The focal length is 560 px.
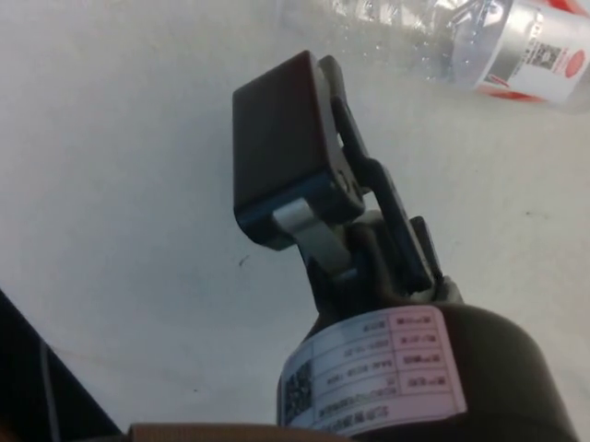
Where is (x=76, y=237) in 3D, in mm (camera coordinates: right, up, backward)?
(-181, -5, -463)

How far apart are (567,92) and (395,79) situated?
10.4cm

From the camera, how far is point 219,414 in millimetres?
645

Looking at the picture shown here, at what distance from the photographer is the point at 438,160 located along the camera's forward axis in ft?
1.298

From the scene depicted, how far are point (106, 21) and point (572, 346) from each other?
0.476m

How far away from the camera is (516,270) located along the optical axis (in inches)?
18.26

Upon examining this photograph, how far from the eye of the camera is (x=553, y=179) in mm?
402

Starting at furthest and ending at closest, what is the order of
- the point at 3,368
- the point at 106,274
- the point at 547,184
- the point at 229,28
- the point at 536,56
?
the point at 3,368 → the point at 106,274 → the point at 547,184 → the point at 229,28 → the point at 536,56

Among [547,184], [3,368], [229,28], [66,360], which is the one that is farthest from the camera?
[3,368]

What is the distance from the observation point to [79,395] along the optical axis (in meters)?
0.635

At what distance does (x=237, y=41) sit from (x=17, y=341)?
46.0 centimetres

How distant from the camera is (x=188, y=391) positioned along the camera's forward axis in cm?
61.8

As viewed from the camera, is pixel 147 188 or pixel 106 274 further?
pixel 106 274

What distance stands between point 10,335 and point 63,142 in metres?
0.319

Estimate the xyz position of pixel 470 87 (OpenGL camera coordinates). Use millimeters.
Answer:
(91, 75, -294)

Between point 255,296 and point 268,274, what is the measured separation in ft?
0.106

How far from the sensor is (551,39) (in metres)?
0.273

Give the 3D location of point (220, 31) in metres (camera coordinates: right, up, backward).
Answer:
(-0.046, 0.120, -0.340)

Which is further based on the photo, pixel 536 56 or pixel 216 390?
pixel 216 390

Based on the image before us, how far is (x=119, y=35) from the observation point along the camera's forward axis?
0.344m

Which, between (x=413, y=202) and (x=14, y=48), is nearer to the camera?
(x=14, y=48)

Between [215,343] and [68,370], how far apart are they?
0.569ft

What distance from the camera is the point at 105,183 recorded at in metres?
0.424
